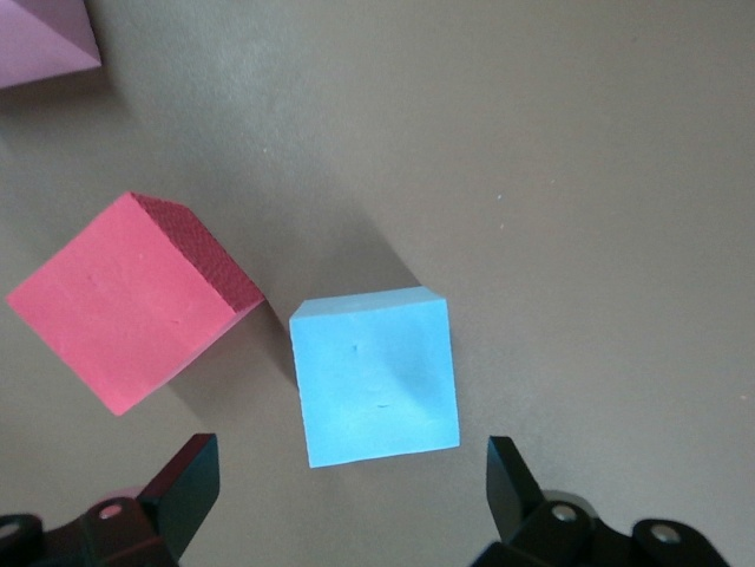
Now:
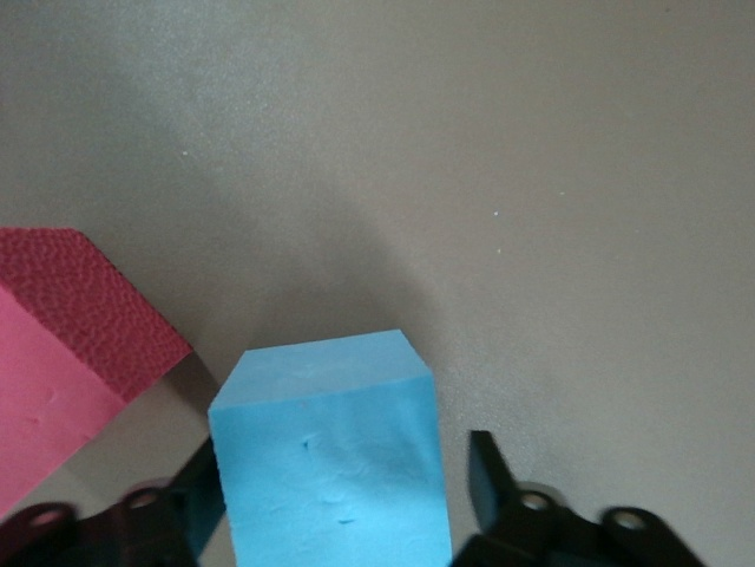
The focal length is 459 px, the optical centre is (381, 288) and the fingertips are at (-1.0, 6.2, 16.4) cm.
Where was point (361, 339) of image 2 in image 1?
[392, 291]
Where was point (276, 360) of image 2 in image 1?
[330, 301]
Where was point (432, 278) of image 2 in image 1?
[448, 247]
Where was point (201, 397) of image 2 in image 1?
[268, 338]
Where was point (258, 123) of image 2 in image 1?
[319, 128]
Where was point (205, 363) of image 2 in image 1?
[274, 309]
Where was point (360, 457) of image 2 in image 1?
[394, 359]
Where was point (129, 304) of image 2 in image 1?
[224, 259]
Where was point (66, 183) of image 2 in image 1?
[180, 172]
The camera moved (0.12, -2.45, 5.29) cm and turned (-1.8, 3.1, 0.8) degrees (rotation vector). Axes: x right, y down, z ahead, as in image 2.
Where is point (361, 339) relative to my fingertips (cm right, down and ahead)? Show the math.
In image 1: (392, 291)
Lens distortion: small
Corrected for the turn = (392, 291) rotated by (1.8, -3.1, -0.8) degrees = (367, 277)
Parallax in y = 277 - 339 = -62 px
Pixels from centre = 277 - 288 = -11 px
Depth = (focal length * move down - pixels from centre * move ahead) / parallax = (459 * (-2.45) - (-11) * 5.29) / (-62) = (-1124.55 - (-58.19)) / (-62) = -1066.36 / (-62) = 17.2 cm
Right of the camera = (x - centre x) * depth / focal length = (361 - 381) * 17.2 / 459 = -0.7 cm
Down from the camera = (y - centre y) * depth / focal length = (339 - 288) * 17.2 / 459 = 1.9 cm
From the fingertips = (right, down, depth) - fingertips = (-0.7, 1.9, 17.2) - (-1.0, 6.2, 16.4) = (0.3, -4.3, 0.8) cm
If I closed now, would that point be between the fingertips? no
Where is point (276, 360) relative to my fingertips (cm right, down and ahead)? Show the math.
In image 1: (330, 301)
Lens distortion: small
Corrected for the turn = (330, 301) rotated by (1.8, -3.1, -0.8) degrees = (305, 288)
Parallax in y = 288 - 360 = -72 px
Pixels from centre = 288 - 288 = 0 px
Depth = (focal length * move down - pixels from centre * move ahead) / parallax = (459 * (-2.45) - 0 * 5.29) / (-72) = (-1124.55 - 0) / (-72) = -1124.55 / (-72) = 15.6 cm
Right of the camera = (x - centre x) * depth / focal length = (276 - 381) * 15.6 / 459 = -3.6 cm
Down from the camera = (y - centre y) * depth / focal length = (360 - 288) * 15.6 / 459 = 2.4 cm
From the fingertips = (right, down, depth) - fingertips = (-3.6, 2.4, 15.6) - (-1.0, 6.2, 16.4) = (-2.6, -3.8, -0.8) cm
If I closed now, would that point be between the fingertips? no
